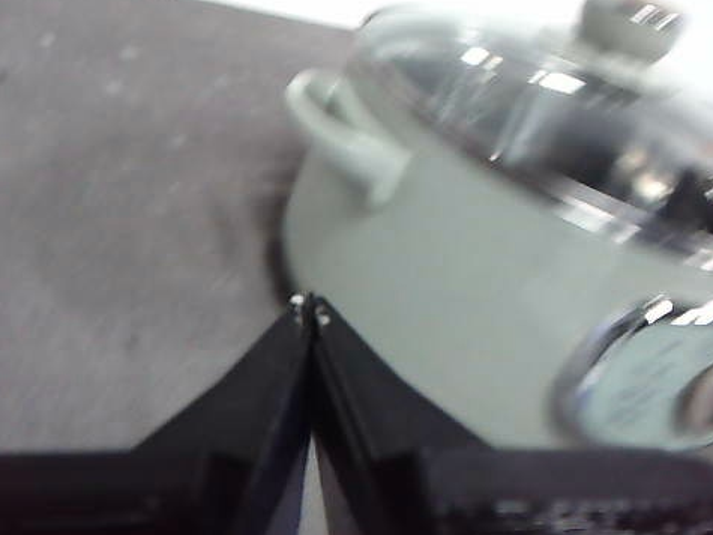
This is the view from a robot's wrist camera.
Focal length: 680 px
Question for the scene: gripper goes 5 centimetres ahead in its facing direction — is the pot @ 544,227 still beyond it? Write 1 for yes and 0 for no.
1

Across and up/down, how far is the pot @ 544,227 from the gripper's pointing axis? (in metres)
right by 0.084 metres / down by 0.029 metres

